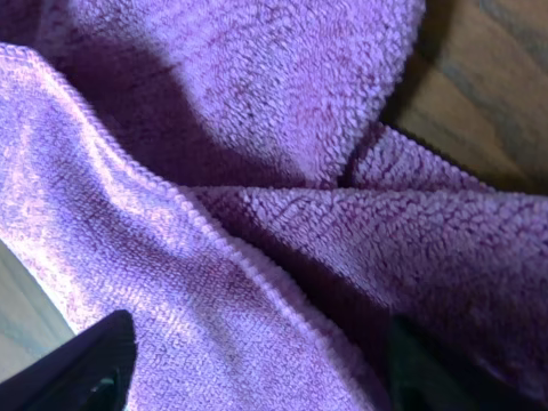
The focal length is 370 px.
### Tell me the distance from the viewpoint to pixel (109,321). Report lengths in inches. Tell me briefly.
Looking through the camera, pixel (109,321) is about 3.5 inches away.

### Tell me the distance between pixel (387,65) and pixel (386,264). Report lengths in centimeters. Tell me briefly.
Pixel (387,65) and pixel (386,264) sit about 4.9 centimeters from each other.

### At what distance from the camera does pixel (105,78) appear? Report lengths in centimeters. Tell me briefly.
Pixel (105,78) lies at roughly 13.3 centimeters from the camera.

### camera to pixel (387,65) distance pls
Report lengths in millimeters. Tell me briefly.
Pixel (387,65) sits 92 millimeters from the camera.

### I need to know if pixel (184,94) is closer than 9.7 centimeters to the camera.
No

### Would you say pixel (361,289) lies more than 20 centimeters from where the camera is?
No

